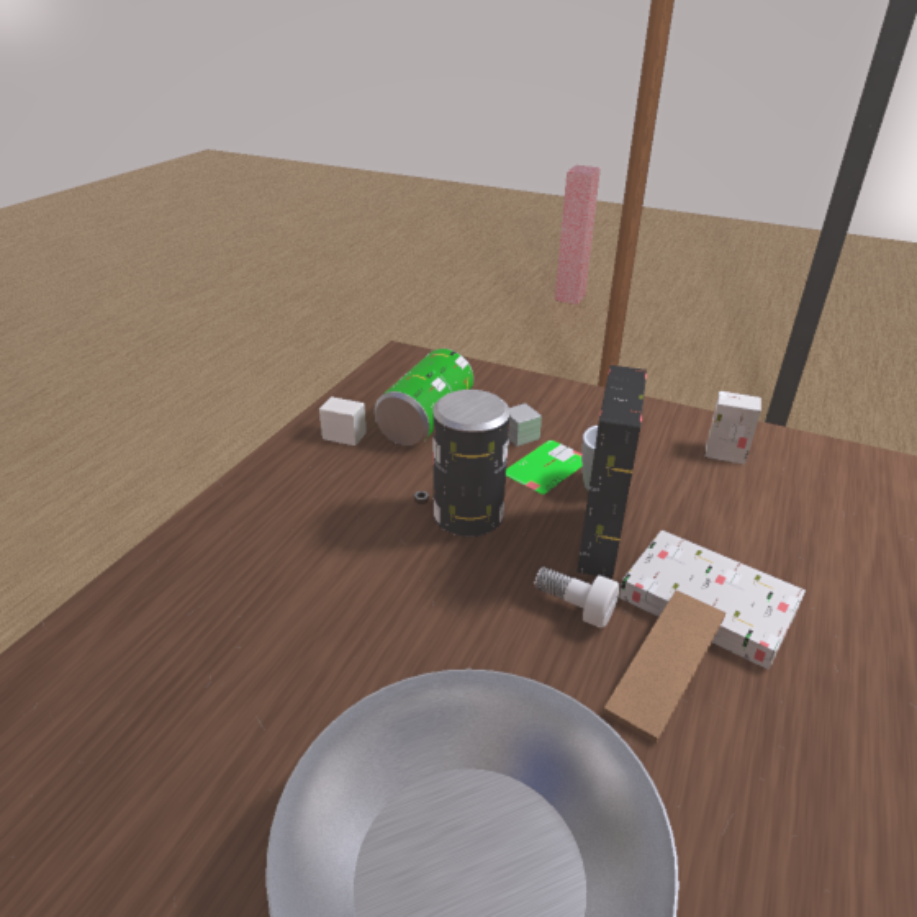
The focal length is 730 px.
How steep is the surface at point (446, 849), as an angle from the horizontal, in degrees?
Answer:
0°
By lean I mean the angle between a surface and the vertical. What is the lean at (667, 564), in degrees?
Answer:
90°
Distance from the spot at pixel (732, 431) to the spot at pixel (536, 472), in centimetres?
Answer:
20.8 cm
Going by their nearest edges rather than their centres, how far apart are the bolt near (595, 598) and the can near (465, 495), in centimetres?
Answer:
7.8 cm
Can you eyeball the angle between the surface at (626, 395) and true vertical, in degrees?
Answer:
90°
